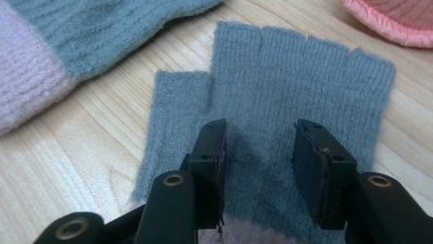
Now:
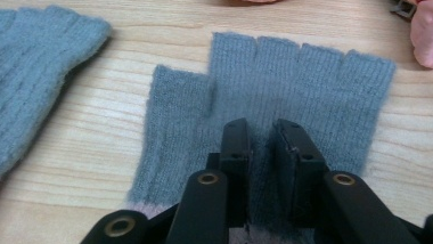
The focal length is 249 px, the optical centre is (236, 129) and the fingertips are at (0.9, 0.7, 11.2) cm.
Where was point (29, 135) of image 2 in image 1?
[114, 59]
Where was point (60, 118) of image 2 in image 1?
[145, 56]
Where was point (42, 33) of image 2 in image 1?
out of view
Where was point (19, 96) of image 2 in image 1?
[125, 22]
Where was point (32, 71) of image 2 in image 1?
[145, 4]
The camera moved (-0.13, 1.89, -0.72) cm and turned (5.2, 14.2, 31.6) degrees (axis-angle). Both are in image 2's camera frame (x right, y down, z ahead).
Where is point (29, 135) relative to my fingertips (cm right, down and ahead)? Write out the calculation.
Same point in image 1: (114, 59)
Lens distortion: small
Without the rotation = (114, 59) rotated by (-5.2, -14.2, -31.6) degrees = (12, 176)
Shift in y = 176 − 135 = 41 px
Pixels from centre = 176 − 129 = 47 px
Depth = (focal length × move down − pixels from centre × move ahead) ÷ shift = (249 × 1.89 − 47 × (-0.72)) ÷ 41 = (470.61 − (-33.84)) ÷ 41 = 504.45 ÷ 41 = 12.3 cm
Right of the camera ≈ -10.4 cm
Down from the camera ≈ 0.3 cm
From the fingertips = (right, down, depth) − fingertips = (-10.4, 0.3, 12.3) − (0.9, 0.7, 11.2) = (-11.3, -0.4, 1.1) cm
Between the fingers? no
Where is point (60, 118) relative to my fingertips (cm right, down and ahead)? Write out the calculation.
Same point in image 1: (145, 56)
Lens distortion: small
Without the rotation = (145, 56) rotated by (-5.2, -14.2, -31.6) degrees = (48, 154)
Shift in y = 154 − 118 = 36 px
Pixels from centre = 154 − 129 = 25 px
Depth = (focal length × move down − pixels from centre × move ahead) ÷ shift = (249 × 1.89 − 25 × (-0.72)) ÷ 36 = (470.61 − (-18)) ÷ 36 = 488.61 ÷ 36 = 13.6 cm
Right of the camera = (x − centre x) × depth ÷ focal length = (60 − 236) × 13.6 ÷ 249 = -9.6 cm
Down from the camera = (y − centre y) × depth ÷ focal length = (118 − 129) × 13.6 ÷ 249 = -0.6 cm
From the fingertips = (right, down, depth) − fingertips = (-9.6, -0.6, 13.6) − (0.9, 0.7, 11.2) = (-10.5, -1.3, 2.4) cm
Between the fingers? no
